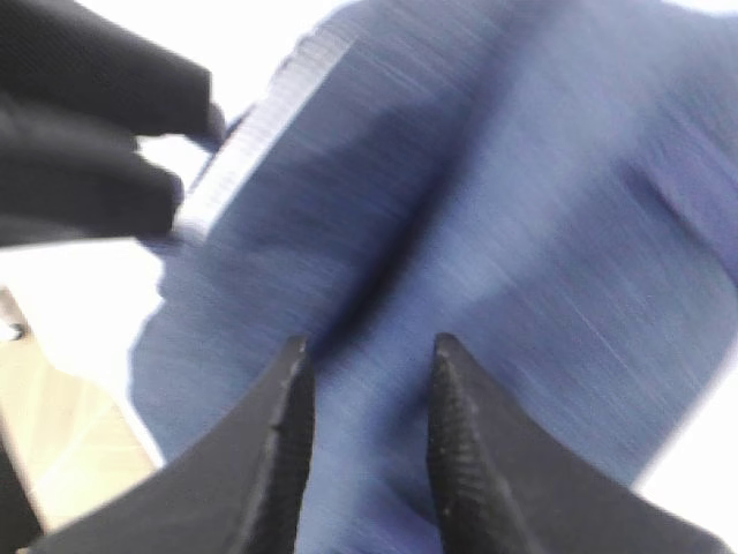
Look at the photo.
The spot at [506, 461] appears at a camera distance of 7.4cm.
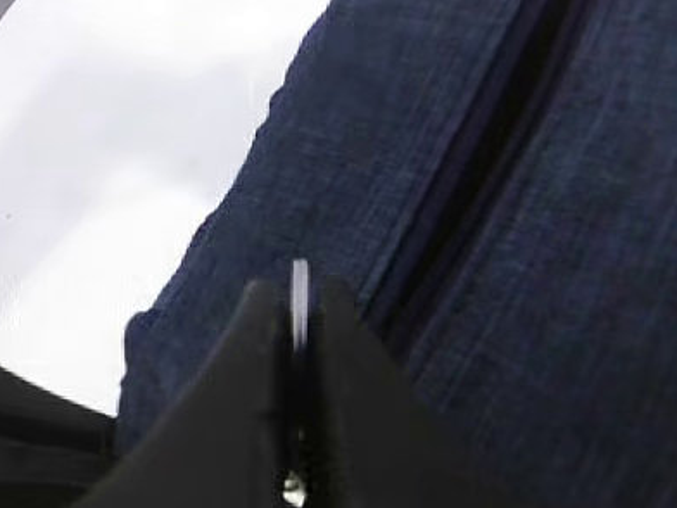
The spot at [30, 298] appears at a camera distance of 58.8cm.
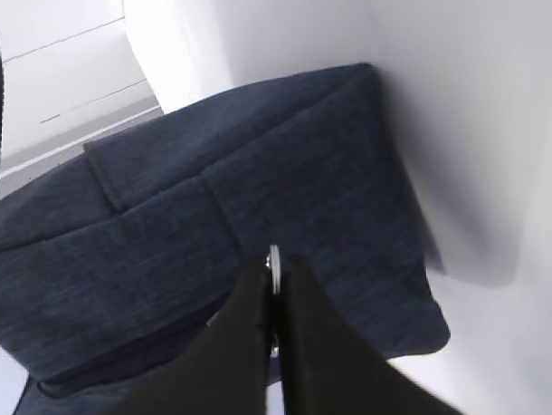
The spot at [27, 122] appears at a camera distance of 93.6cm.
